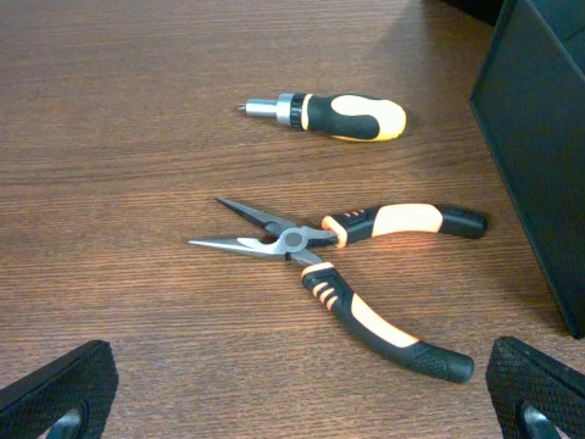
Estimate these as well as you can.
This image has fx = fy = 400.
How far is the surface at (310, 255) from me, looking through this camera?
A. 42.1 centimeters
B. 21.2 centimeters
B.

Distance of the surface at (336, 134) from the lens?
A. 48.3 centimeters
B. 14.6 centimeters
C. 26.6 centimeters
C.

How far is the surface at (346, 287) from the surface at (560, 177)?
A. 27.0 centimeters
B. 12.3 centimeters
B.

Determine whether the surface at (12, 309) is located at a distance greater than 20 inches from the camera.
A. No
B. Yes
A.

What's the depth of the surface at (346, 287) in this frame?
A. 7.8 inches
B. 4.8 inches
A.

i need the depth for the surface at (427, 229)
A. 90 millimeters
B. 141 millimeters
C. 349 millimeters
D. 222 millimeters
D.

